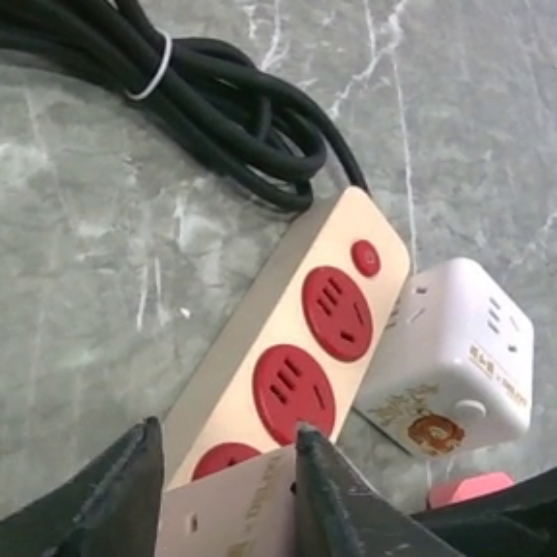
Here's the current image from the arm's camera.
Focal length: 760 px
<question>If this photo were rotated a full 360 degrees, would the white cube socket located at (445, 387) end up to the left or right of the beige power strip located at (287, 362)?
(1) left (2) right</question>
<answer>2</answer>
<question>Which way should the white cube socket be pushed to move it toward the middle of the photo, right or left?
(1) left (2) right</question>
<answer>1</answer>
